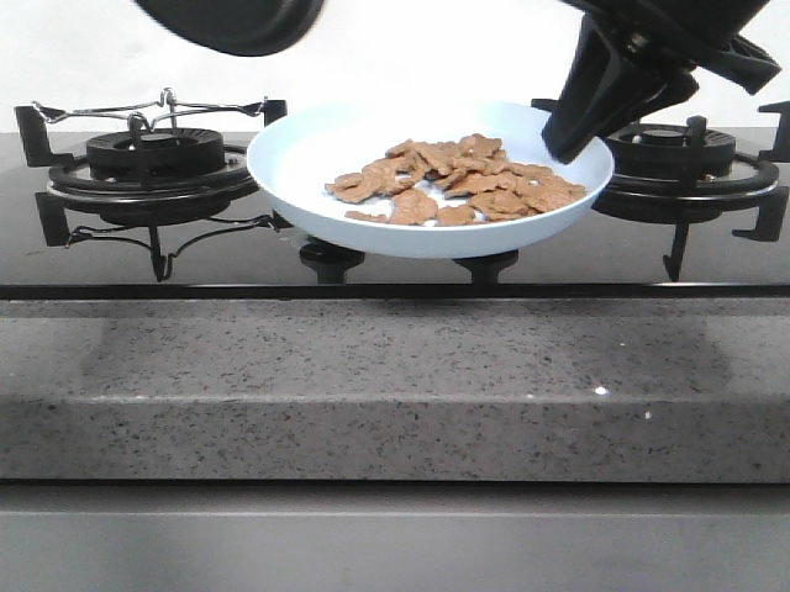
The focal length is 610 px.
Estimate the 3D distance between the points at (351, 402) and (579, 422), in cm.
8.8
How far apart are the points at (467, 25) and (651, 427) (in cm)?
62.9
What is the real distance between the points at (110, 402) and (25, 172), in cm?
72.9
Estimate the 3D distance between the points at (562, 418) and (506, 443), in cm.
2.4
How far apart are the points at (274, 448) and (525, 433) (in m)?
0.099
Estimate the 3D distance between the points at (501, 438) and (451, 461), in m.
0.023
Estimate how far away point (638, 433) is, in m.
0.236
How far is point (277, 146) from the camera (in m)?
0.342
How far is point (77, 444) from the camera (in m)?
0.242
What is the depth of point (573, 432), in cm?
23.7
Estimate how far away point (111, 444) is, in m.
0.242
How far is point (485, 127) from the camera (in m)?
0.382
